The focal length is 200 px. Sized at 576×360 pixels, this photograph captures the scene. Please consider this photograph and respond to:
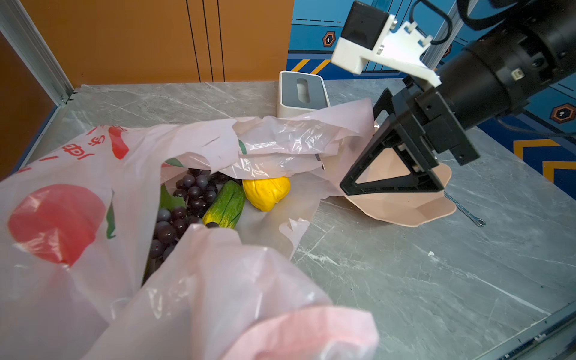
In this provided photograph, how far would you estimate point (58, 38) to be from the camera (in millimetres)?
454

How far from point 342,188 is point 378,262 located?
0.613ft

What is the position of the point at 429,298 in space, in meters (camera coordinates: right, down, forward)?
(0.219, 0.170, 0.302)

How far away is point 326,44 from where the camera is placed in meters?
0.659

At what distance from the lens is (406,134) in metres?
0.162

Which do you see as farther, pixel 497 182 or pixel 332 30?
pixel 332 30

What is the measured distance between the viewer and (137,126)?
44.1 centimetres

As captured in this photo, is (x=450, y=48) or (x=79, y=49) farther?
(x=450, y=48)

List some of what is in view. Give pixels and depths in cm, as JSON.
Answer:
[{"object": "yellow fruit", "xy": [266, 193], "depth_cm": 29.8}, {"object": "lime-green striped fruit", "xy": [224, 205], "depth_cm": 28.6}]

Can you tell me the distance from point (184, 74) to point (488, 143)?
922mm

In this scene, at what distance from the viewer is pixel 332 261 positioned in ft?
1.033

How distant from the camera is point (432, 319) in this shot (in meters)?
0.285

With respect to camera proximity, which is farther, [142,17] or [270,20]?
[270,20]

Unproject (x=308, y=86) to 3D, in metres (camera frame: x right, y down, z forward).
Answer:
(0.066, -0.224, 0.532)

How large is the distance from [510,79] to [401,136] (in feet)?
0.247

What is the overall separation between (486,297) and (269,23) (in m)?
0.726

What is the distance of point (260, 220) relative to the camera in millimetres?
336

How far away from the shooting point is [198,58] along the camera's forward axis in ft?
1.878
